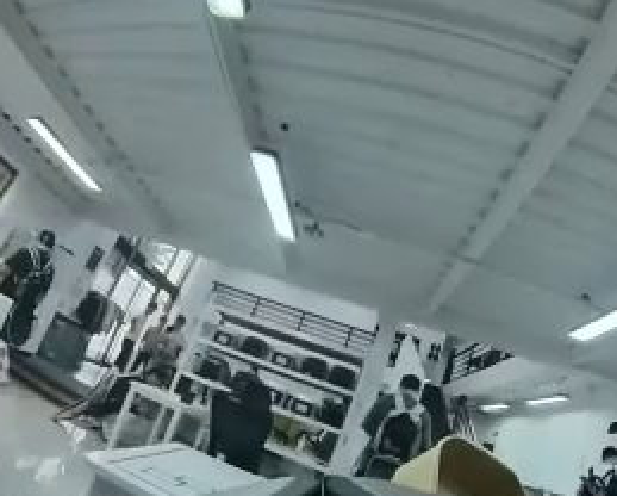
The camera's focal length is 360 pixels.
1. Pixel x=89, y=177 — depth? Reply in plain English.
The photo places pixel x=89, y=177 at a depth of 4.00 m.
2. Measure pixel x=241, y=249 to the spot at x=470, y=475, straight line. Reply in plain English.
Pixel x=241, y=249 and the spot at x=470, y=475 sit about 4.78 m from each other.
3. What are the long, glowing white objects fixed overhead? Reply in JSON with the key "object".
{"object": "ceiling lights"}
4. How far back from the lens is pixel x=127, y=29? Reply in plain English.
From the lens, pixel x=127, y=29 is about 2.37 m away.
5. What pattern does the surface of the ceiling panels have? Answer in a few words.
Parallel ridges
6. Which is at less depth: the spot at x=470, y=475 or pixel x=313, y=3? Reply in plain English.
Comparing how far the spot at x=470, y=475 and pixel x=313, y=3 are from the camera, the nearer is the spot at x=470, y=475.
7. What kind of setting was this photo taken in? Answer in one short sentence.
It was taken indoors in a large workspace with shelves and several people.
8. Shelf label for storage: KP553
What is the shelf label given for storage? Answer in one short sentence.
The shelf label is KP553.
